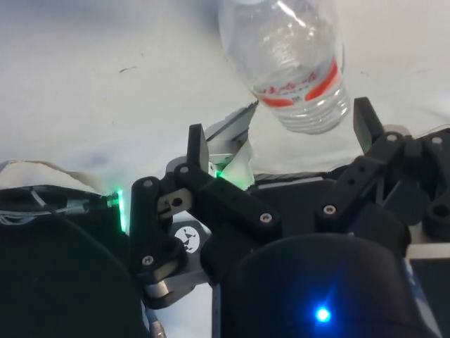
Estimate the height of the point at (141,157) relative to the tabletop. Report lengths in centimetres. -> ~1.7cm
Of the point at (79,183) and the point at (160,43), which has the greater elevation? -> The point at (79,183)
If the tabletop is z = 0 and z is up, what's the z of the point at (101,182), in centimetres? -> ~2.9cm
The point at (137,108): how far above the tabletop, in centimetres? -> ~0.0cm
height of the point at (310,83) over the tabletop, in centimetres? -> ~6.3cm
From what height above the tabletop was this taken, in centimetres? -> ~15.4cm
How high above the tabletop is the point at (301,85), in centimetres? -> ~6.4cm
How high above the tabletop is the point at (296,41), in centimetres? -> ~5.5cm
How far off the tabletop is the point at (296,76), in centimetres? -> ~6.3cm
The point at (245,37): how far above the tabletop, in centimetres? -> ~4.9cm
